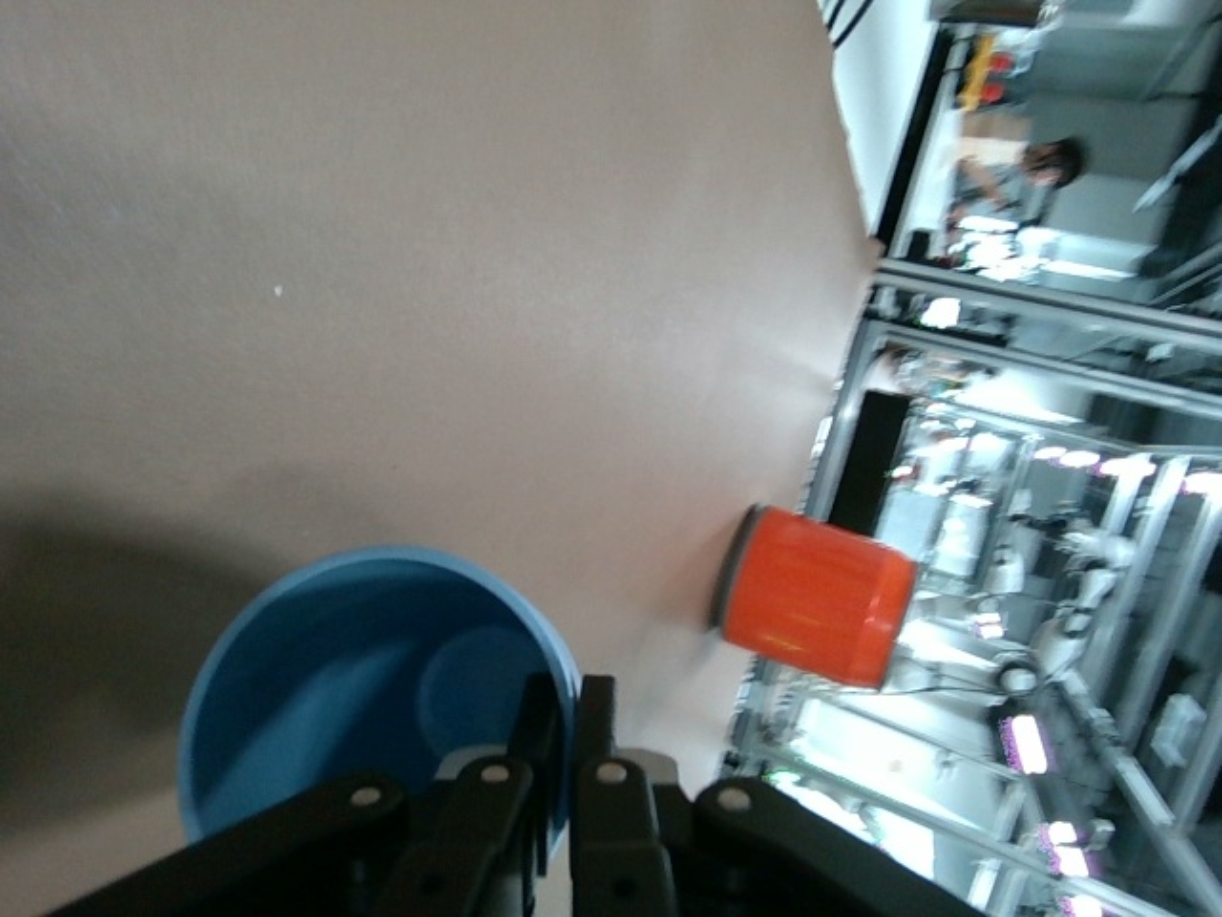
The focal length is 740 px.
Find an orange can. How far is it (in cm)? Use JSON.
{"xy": [812, 593], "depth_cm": 83.7}
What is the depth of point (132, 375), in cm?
16.4
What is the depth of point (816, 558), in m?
0.850
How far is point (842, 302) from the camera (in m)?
1.166
